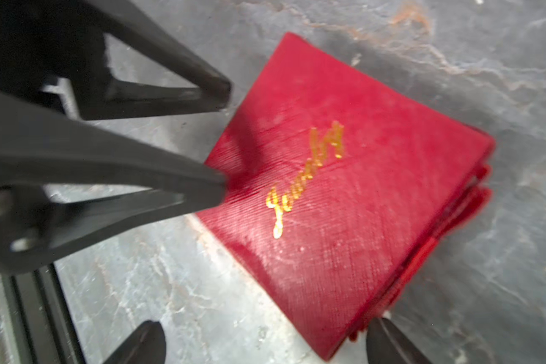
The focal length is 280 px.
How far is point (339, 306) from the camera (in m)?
0.09
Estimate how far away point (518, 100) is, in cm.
11.0
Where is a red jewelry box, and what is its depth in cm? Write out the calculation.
Location: (355, 173)
Edges: (272, 298), (400, 94)
Apparent span = √((400 − 272)² + (298 − 94)²) = 241 px
Real span ≈ 8.0 cm
Distance from the camera = focal length × real span / apparent span = 280 × 8.0 / 241 = 9.3 cm
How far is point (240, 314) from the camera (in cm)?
14.8
